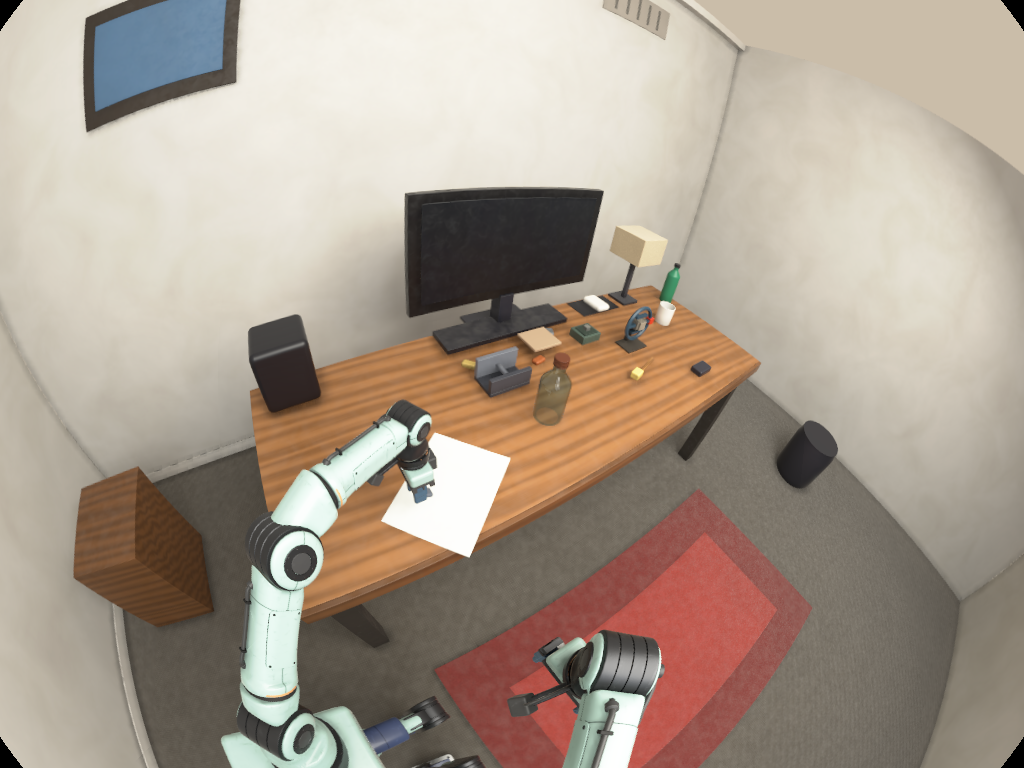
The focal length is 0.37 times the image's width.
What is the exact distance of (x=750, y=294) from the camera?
250.2 cm

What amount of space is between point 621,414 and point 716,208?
239.9cm

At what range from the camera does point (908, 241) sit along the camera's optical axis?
1290 millimetres

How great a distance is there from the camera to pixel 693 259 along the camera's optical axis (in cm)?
284.7

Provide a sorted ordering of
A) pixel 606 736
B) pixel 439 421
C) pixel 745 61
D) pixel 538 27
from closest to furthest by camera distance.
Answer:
1. pixel 606 736
2. pixel 439 421
3. pixel 538 27
4. pixel 745 61

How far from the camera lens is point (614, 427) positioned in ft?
3.643

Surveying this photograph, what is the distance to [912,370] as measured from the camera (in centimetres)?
148.6

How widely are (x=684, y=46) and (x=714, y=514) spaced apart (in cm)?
283.6

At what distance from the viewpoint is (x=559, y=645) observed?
39.9 centimetres

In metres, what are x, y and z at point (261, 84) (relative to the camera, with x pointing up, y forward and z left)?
(1.030, 0.785, 0.861)

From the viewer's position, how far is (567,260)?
1416mm

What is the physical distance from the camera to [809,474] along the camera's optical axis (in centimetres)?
179.1

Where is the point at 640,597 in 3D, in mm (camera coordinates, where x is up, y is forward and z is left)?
(-917, 1366, -552)

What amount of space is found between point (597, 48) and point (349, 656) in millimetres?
2927

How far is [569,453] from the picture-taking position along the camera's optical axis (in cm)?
101.5

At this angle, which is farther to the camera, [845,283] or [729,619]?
[845,283]

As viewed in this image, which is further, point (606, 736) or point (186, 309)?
point (186, 309)

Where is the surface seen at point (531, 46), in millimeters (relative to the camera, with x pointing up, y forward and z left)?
(1506, 1193, -87)

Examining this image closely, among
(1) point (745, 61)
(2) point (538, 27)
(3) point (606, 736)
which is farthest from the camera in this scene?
(1) point (745, 61)

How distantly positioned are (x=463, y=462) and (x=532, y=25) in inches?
71.14

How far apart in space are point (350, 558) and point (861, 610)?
2629 millimetres

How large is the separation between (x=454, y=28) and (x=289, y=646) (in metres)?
1.878
